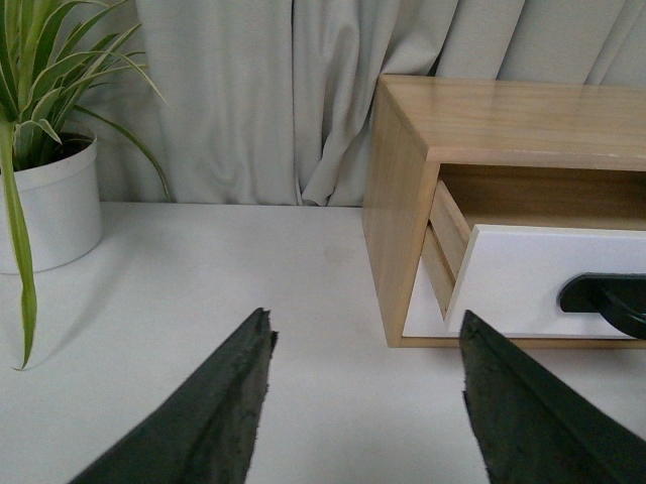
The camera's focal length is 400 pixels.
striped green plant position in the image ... 26,303
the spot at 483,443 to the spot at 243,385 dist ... 2 inches
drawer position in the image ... 525,277
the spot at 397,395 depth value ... 14 inches
